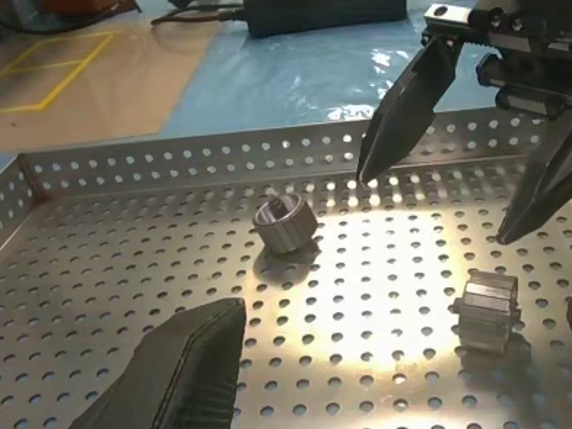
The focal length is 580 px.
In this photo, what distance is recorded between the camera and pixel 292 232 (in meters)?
0.335

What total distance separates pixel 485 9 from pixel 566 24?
0.035 metres

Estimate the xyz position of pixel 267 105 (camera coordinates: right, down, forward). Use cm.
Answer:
(-1.5, -9.9, 54.3)

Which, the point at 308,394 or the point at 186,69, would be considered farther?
the point at 186,69

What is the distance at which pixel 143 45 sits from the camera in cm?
80.0

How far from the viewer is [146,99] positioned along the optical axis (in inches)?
24.12

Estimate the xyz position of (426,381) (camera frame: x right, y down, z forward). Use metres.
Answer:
(0.062, 0.074, 0.243)

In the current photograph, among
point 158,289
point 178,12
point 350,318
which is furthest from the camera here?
point 178,12

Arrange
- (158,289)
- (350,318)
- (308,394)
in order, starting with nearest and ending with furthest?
(308,394), (350,318), (158,289)

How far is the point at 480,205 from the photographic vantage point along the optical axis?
34.8 cm

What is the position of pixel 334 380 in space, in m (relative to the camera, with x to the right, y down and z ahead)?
(0.022, 0.076, 0.255)

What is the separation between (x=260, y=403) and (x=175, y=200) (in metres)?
0.209

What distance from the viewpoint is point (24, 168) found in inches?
17.57

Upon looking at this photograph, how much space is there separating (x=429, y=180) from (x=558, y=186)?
0.629 feet

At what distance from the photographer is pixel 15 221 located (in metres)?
0.428

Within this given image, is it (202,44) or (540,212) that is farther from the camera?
(202,44)

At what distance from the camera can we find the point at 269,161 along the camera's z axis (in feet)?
1.386

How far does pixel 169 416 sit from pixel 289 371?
0.662 ft

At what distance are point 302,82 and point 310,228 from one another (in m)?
0.280

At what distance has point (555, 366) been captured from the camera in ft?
0.769

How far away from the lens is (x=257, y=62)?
0.666 meters

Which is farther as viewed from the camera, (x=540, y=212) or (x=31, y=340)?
(x=31, y=340)

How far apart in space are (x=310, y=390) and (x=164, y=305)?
0.111 meters
